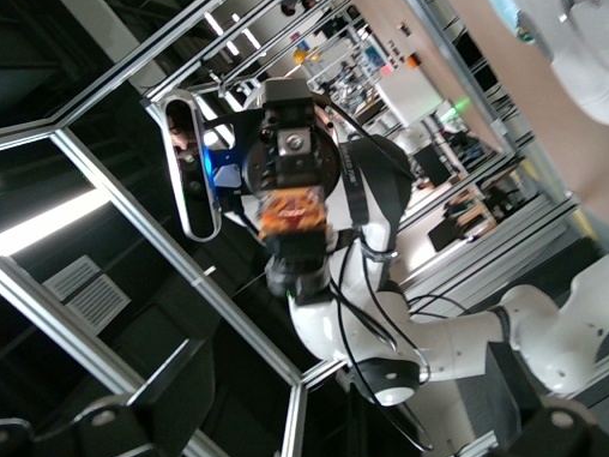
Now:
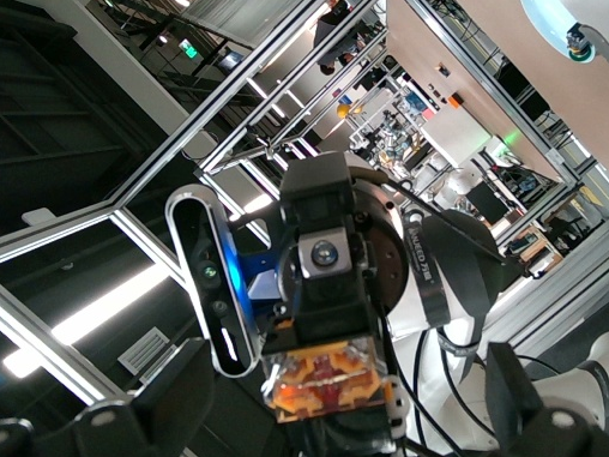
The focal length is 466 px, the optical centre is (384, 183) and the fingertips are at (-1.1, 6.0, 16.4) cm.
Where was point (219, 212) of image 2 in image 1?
[200, 115]
